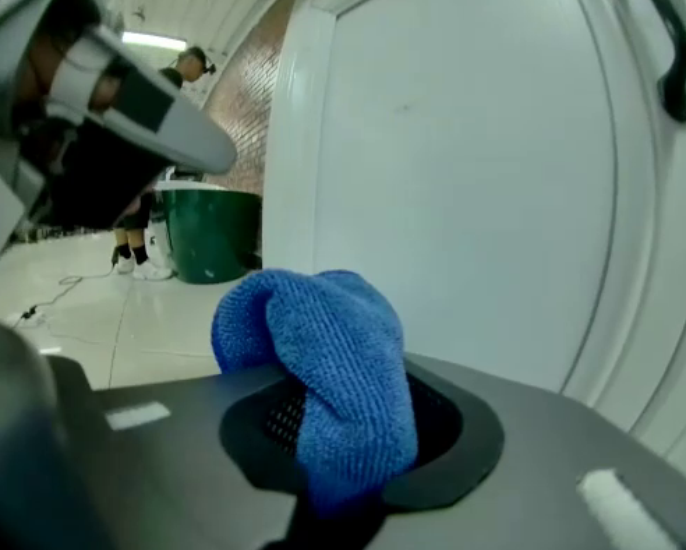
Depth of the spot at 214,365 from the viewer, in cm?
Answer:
54.7
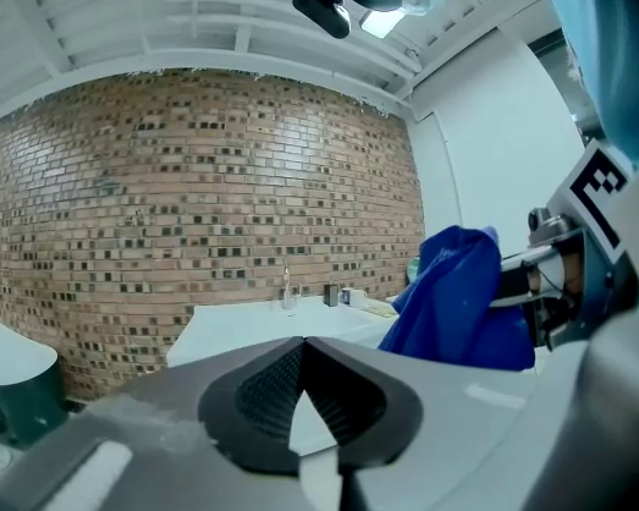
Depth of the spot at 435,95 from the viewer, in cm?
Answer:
114.0
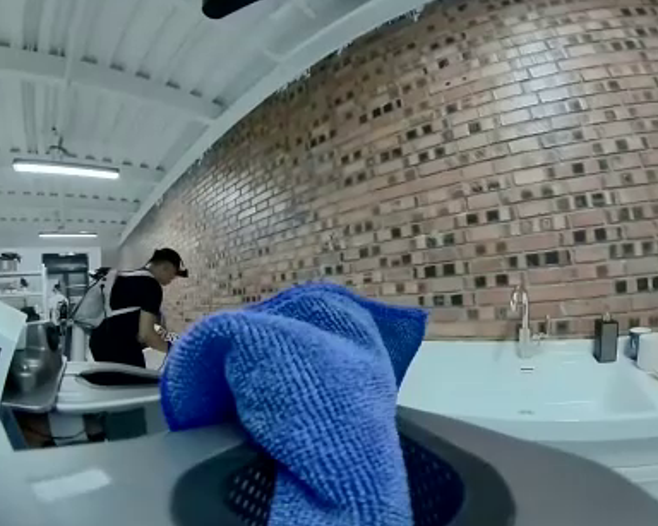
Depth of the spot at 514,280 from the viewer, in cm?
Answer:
77.5
